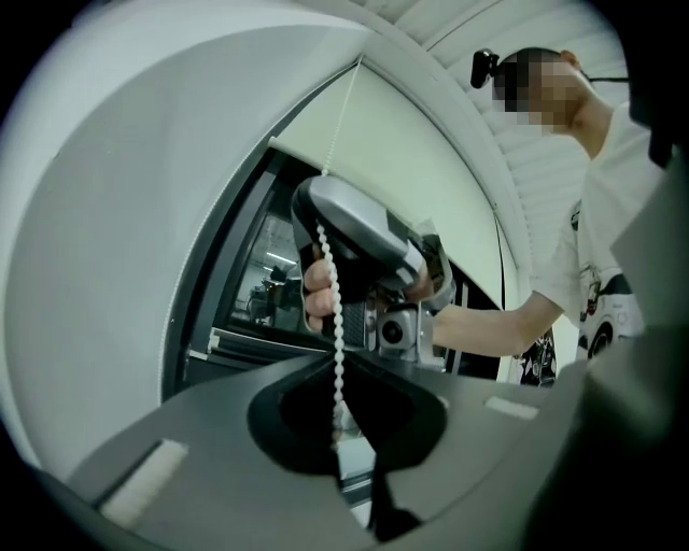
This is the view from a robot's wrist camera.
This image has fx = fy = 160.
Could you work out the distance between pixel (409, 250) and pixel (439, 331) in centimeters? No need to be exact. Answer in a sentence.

It comes to 14 cm.

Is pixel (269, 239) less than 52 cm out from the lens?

Yes

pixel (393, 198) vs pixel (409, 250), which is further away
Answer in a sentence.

Pixel (393, 198) is deeper.

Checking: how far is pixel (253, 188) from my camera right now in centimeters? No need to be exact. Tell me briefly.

About 25 cm from the camera.

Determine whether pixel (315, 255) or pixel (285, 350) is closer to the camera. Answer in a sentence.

The closer one is pixel (315, 255).

